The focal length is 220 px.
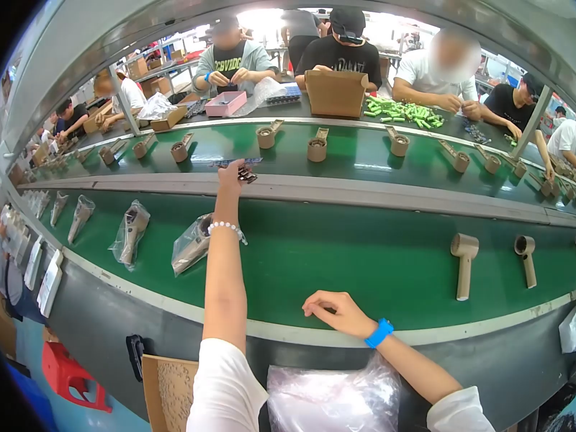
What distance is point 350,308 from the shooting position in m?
0.340

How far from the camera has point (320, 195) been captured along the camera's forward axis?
57.1 centimetres

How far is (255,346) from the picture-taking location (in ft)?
1.270

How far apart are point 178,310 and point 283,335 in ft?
0.794

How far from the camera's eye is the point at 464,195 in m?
0.523

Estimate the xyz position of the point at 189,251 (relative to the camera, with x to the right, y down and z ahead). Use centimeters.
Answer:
(-22.8, 8.0, 46.7)

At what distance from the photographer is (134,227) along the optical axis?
1.697 feet

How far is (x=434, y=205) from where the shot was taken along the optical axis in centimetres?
52.1

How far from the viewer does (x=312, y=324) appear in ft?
1.175

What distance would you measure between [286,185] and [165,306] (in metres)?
0.440

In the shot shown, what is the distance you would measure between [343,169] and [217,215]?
0.537 m

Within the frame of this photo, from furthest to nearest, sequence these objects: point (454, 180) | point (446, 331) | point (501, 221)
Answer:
point (454, 180)
point (501, 221)
point (446, 331)

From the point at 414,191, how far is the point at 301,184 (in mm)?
318

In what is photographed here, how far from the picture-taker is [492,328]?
11.30 inches

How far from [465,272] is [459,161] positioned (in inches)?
17.36

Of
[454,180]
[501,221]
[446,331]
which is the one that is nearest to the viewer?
[446,331]

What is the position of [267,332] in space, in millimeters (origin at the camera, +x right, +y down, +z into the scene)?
(-43, 219, 376)

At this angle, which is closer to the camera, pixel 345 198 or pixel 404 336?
pixel 404 336

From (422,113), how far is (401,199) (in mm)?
597

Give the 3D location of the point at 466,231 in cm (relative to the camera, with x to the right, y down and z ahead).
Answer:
(48.1, 4.5, 45.4)

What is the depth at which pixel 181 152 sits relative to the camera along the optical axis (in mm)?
741

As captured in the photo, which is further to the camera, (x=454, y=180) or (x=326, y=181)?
(x=454, y=180)
